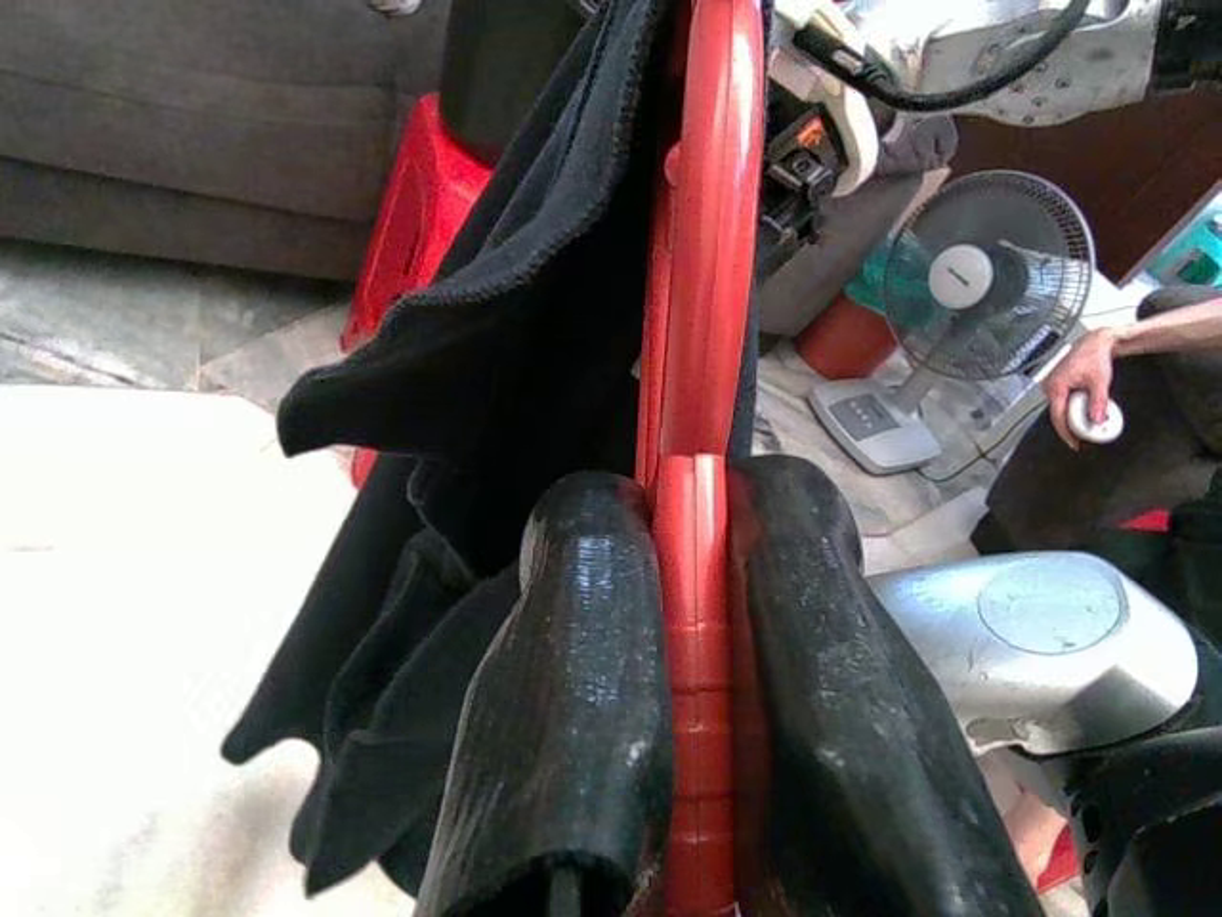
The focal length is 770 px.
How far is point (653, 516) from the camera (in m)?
0.085
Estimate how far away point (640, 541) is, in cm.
7.7
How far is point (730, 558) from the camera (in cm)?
8.0
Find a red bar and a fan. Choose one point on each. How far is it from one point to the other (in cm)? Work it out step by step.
Red bar: pixel (703, 249), depth ≈ 8.5 cm
Fan: pixel (965, 287), depth ≈ 127.4 cm
Offset in the image plane ≈ 62.1 cm
Depth offset = 127.4 - 8.5 = 118.9 cm
Straight-line distance = √(offset in the image plane² + depth offset²) = √(62.1² + 118.9²) = 134.1 cm
